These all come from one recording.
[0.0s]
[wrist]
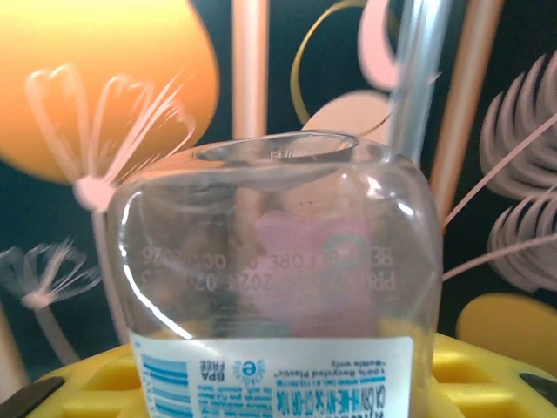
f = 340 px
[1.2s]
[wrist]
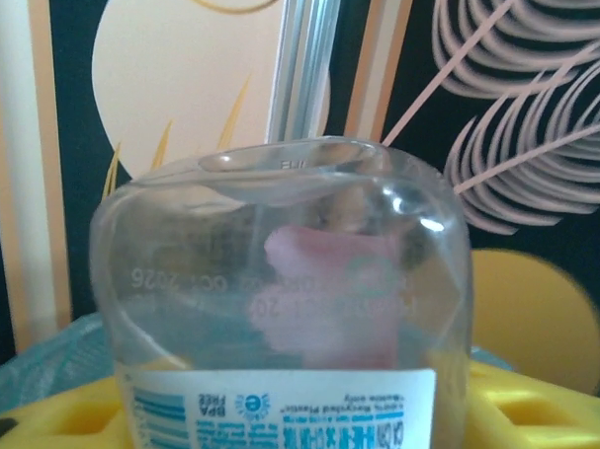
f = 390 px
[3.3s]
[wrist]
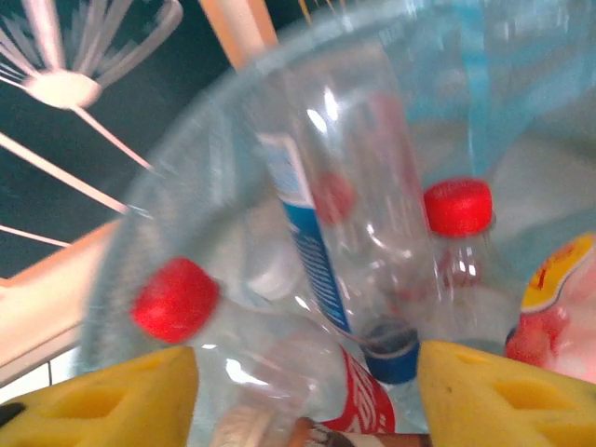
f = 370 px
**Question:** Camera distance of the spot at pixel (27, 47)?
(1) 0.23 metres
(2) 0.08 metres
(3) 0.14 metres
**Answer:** 1

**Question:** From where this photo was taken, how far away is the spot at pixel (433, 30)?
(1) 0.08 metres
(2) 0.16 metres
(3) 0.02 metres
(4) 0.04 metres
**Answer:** 2

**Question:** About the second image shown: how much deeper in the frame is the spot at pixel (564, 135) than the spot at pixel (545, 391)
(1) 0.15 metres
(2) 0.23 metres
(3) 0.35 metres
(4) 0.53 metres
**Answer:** 2

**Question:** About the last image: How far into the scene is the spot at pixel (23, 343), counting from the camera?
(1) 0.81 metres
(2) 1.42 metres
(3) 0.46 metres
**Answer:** 3

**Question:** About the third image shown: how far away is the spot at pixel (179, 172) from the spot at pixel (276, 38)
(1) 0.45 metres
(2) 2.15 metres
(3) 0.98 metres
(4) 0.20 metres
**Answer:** 4

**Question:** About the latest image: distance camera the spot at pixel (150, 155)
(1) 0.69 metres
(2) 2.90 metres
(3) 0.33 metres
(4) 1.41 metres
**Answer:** 3

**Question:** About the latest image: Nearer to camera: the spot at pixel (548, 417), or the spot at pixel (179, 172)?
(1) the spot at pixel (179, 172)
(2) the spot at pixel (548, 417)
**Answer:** 2

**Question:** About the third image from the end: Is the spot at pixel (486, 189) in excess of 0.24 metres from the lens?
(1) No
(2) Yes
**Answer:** 2

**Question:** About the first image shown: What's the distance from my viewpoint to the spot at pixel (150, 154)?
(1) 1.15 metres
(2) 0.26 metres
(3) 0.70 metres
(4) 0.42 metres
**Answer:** 4

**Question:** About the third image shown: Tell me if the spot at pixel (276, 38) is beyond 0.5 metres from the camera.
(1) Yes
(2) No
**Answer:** 2

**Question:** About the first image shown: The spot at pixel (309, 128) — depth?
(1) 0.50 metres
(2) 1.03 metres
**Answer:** 1

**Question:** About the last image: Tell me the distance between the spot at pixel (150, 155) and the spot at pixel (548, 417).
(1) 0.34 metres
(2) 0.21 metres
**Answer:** 1

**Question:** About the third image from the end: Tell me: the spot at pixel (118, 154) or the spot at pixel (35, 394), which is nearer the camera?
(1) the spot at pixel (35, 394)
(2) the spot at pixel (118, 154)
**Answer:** 1

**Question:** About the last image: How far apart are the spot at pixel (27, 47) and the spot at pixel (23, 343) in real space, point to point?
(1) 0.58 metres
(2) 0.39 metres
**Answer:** 2

